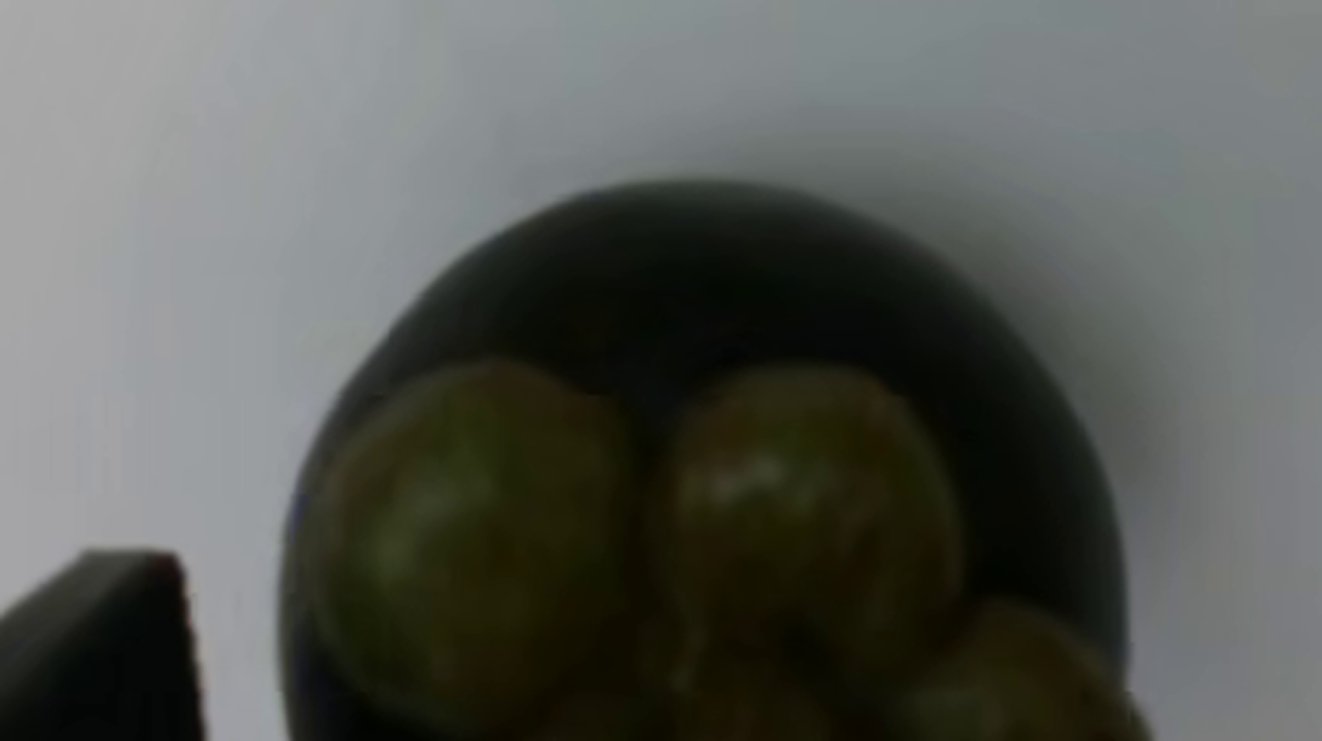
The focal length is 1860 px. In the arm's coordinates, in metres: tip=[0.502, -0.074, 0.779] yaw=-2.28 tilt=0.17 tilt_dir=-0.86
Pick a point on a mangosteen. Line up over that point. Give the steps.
Mangosteen: at (708, 554)
Spot straight below the gripper: (857, 638)
Offset right in the picture: about -0.009 m
Offset up in the picture: about 0.006 m
Picture right, in the arm's axes = (cos(yaw), sin(yaw)) = (cos(-2.28), sin(-2.28)) = (-0.651, -0.759)
Picture up, in the arm's axes = (-sin(yaw), cos(yaw)) = (0.759, -0.651)
Move = offset right * picture right + offset up * picture up = -0.009 * (-0.651, -0.759) + 0.006 * (0.759, -0.651) = (0.010, 0.003) m
Goal = tip + move = (0.502, -0.074) + (0.010, 0.003) = (0.512, -0.071) m
Length of the move = sqrt(0.010^2 + 0.003^2) = 0.010 m
Lined up before moving (within 0.02 m)? 0.010 < 0.02, so yes
